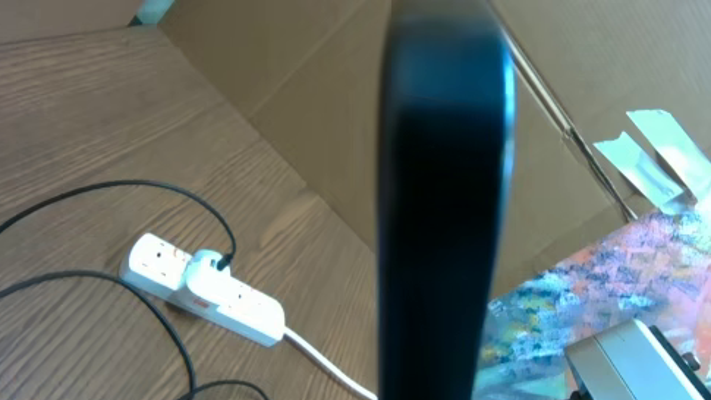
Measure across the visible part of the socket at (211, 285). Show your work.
Physical size ≈ 20.0 cm
Opposite edges: (132, 249), (283, 319)
Apparent size = √((283 - 132)² + (319 - 249)²) = 166 px
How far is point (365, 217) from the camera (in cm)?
95.8
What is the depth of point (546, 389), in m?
1.152
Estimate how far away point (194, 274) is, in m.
0.520
